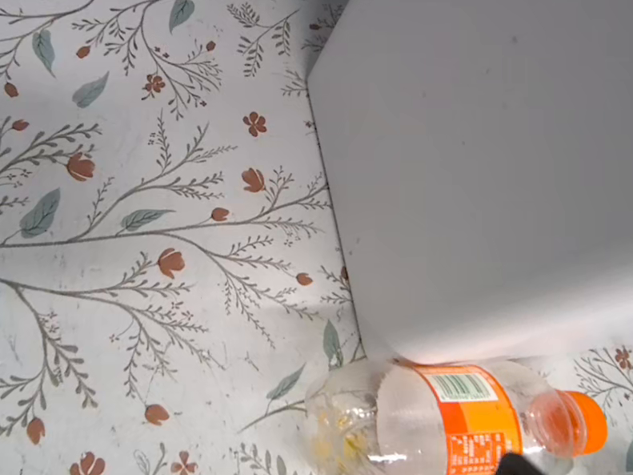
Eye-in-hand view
Point (507, 374) is how far from the camera in m?
0.300 meters

what depth is point (219, 87) at
Measure in m.
0.349 meters

Point (521, 372) and point (539, 99): which one is nearer to the camera?
point (539, 99)

If you measured from the camera, would point (416, 234) or point (609, 117) be closer?
point (609, 117)

